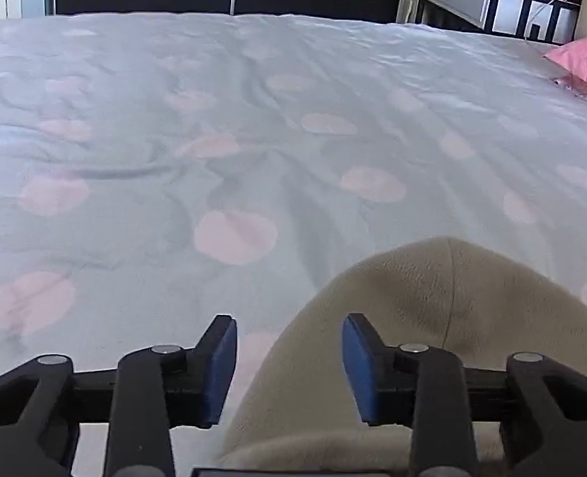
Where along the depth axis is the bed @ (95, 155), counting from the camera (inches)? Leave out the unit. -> 20.5
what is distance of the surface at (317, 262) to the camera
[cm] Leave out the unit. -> 42.6
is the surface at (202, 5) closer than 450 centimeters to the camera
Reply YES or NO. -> YES
